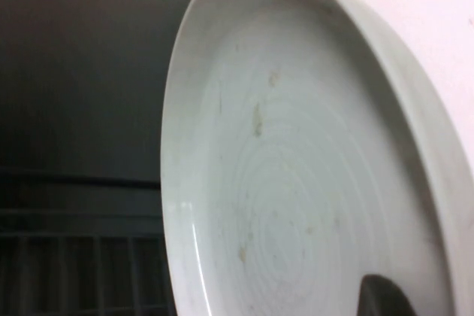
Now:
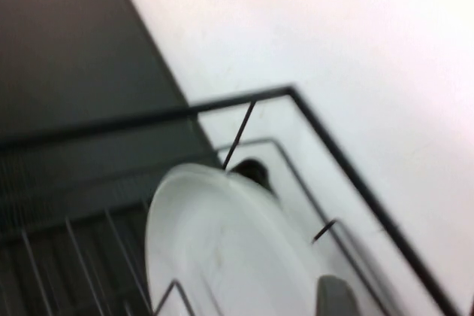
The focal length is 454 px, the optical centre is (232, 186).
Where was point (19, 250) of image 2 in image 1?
[91, 249]
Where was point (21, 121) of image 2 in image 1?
[112, 143]
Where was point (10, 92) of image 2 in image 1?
[109, 115]
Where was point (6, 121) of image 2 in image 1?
[101, 139]
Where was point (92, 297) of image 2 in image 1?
[134, 303]
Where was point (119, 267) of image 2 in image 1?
[159, 285]
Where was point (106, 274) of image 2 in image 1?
[149, 288]
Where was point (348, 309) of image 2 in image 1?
on the gripper
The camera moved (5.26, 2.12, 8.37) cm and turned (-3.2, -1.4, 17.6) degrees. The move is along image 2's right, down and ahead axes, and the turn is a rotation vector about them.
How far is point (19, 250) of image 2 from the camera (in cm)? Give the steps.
Match in image 1: (91, 249)
Lens distortion: small
Without the rotation = (91, 249) rotated by (3.2, 1.4, -17.6) degrees = (125, 261)
Parallax in x = 125 − 19 = 106 px
Pixels from centre = 125 − 232 = -107 px
Depth = (focal length × move right − pixels from centre × move ahead) ÷ parallax = (454 × 5.26 − (-107) × 8.37) ÷ 106 = (2388.04 − (-895.59)) ÷ 106 = 3283.63 ÷ 106 = 31.0 cm
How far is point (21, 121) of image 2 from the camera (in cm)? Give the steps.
Match in image 1: (112, 143)
Lens distortion: small
Without the rotation = (112, 143) rotated by (3.2, 1.4, -17.6) degrees = (112, 155)
Parallax in x = 112 − 21 = 91 px
Pixels from centre = 112 − 232 = -120 px
Depth = (focal length × move right − pixels from centre × move ahead) ÷ parallax = (454 × 5.26 − (-120) × 8.37) ÷ 91 = (2388.04 − (-1004.4)) ÷ 91 = 3392.44 ÷ 91 = 37.3 cm
